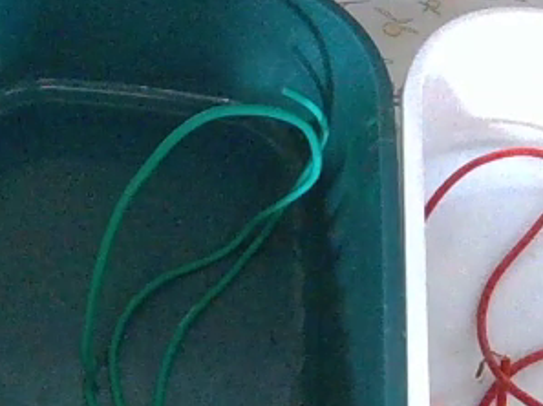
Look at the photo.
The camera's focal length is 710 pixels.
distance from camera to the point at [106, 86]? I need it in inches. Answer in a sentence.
The z-distance from the camera to the point at [106, 86] is 11.0 inches.
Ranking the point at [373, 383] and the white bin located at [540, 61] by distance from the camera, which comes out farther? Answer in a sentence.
Looking at the point at [373, 383] and the white bin located at [540, 61], the one further back is the white bin located at [540, 61].
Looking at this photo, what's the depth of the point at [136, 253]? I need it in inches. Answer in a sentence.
Seen from the camera, the point at [136, 253] lies at a depth of 10.1 inches.
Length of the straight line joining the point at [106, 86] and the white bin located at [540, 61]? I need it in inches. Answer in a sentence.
The vector from the point at [106, 86] to the white bin located at [540, 61] has a length of 6.4 inches.
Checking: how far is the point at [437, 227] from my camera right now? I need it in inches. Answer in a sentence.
The point at [437, 227] sits 11.0 inches from the camera.
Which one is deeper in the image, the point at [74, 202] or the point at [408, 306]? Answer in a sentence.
Of the point at [408, 306] and the point at [74, 202], the more distant from the viewpoint is the point at [74, 202].
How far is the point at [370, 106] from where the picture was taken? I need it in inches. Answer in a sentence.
The depth of the point at [370, 106] is 9.0 inches.
